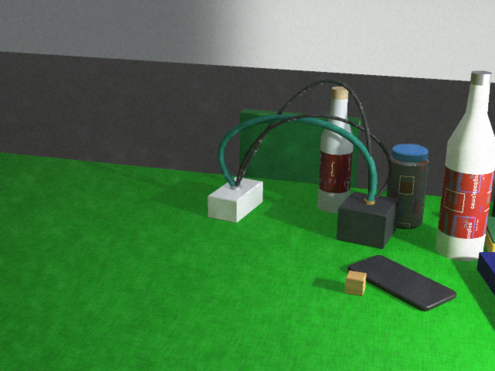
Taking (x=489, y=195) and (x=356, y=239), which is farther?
(x=356, y=239)

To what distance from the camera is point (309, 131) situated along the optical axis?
3171 mm

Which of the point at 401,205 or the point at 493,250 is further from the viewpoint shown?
the point at 401,205

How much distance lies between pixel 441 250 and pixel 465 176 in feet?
0.454

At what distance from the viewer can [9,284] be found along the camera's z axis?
3.526ft

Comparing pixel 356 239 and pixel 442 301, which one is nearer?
pixel 442 301

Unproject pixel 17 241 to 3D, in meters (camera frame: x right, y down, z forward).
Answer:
(-0.389, 0.095, 1.213)

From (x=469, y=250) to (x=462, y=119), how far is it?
0.212 metres

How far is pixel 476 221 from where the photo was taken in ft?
3.736

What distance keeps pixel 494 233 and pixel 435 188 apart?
2.148 m

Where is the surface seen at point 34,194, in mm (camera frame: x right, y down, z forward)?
(-421, 18, 1416)

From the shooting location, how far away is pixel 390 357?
35.72 inches

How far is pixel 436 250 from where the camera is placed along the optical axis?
47.05 inches

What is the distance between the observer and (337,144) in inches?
51.06

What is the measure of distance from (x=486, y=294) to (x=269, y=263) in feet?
1.089

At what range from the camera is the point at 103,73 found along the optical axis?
18.200 ft

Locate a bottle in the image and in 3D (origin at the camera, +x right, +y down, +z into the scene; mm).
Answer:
[335, 158], at (160, -50, 1306)

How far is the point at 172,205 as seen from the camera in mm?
1372
